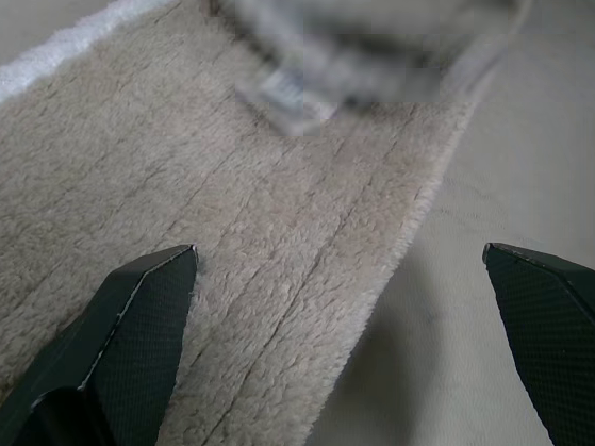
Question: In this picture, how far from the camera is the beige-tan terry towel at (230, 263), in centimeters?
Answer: 10.2 centimeters.

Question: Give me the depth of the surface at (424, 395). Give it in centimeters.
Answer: 10.1 centimeters.

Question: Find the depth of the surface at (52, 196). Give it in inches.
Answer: 4.0 inches.

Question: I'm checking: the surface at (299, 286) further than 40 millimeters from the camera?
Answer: Yes.

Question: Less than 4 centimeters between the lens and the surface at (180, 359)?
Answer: No.

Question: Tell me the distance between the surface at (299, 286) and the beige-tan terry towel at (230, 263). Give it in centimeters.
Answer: 1.8 centimeters.

